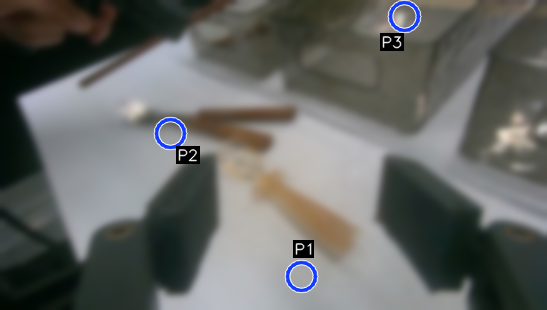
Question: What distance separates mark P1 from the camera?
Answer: 16.9 cm

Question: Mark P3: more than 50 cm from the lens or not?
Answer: no

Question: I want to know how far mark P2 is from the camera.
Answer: 29.7 cm

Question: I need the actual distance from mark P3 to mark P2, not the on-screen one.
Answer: 34.3 cm

